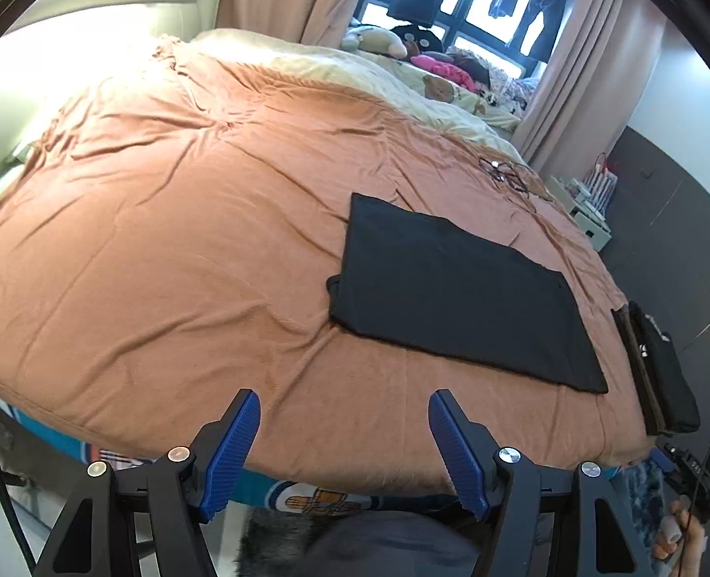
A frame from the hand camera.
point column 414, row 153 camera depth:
74.7 cm
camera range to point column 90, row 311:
21.1 cm
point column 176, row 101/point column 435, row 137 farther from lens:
point column 435, row 137
